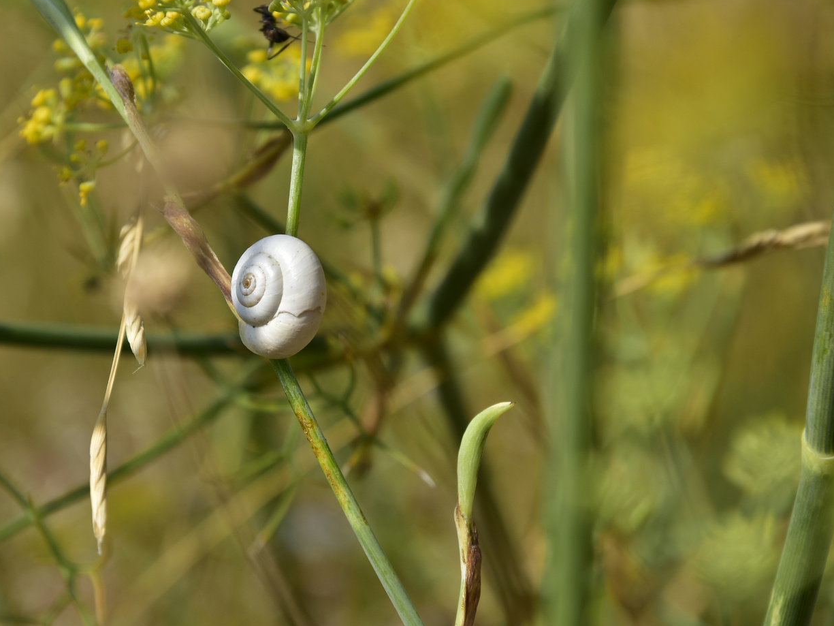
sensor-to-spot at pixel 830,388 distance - 4.6 inches.
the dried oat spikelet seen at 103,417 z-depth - 4.9 inches.
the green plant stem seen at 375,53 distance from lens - 4.7 inches.
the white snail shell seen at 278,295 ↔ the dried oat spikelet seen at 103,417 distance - 1.1 inches.
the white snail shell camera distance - 5.1 inches.
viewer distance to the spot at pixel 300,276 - 5.1 inches.
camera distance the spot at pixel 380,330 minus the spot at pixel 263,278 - 2.5 inches.
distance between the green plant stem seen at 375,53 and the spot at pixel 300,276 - 1.2 inches.
